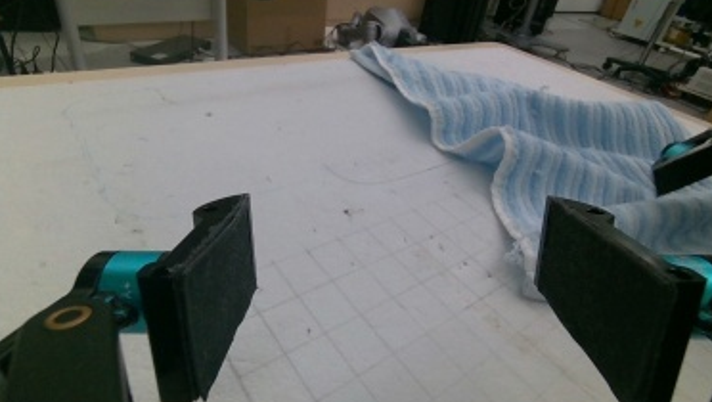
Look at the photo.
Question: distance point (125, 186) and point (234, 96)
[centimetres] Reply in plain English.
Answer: 15.0cm

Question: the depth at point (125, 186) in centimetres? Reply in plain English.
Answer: Depth: 24.4cm.

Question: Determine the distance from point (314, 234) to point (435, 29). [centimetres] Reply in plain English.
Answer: Around 293.8cm, point to point.

